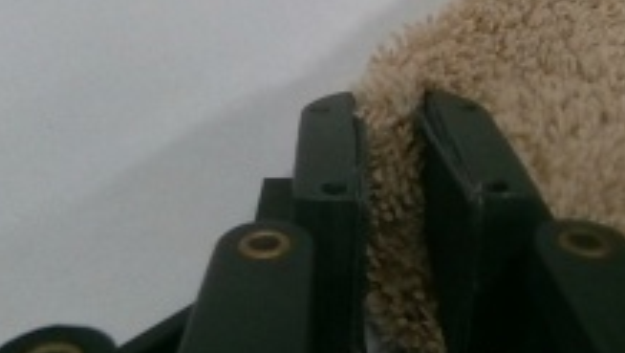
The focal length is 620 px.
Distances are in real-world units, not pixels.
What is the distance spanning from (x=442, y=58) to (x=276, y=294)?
5.5 centimetres

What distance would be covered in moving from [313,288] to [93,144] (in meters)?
0.065

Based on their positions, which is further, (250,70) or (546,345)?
(250,70)

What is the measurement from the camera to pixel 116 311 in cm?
10.4

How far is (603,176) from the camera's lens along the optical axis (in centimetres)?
9.8

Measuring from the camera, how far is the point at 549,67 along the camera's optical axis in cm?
10.3

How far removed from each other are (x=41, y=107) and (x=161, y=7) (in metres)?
0.030

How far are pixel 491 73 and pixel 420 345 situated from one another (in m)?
0.045

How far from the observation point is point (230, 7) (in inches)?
4.92

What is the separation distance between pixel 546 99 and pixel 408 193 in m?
0.030

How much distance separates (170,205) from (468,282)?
0.056m

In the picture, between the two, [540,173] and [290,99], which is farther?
[290,99]

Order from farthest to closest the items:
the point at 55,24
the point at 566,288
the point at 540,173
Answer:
the point at 55,24
the point at 540,173
the point at 566,288

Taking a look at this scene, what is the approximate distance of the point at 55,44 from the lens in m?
0.117

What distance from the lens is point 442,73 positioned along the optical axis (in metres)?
0.100

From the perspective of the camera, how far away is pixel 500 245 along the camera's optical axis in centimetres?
7.3

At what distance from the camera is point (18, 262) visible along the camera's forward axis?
0.340 ft

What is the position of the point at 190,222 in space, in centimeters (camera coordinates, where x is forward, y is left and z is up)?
(11.0, 2.1, -0.8)

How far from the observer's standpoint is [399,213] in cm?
9.2

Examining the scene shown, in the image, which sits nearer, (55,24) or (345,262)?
(345,262)

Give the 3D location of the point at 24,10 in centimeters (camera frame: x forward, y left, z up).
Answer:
(11.8, 5.6, 3.2)

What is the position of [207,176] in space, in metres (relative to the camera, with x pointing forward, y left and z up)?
(0.113, 0.019, 0.000)

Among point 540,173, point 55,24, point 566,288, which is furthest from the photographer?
point 55,24
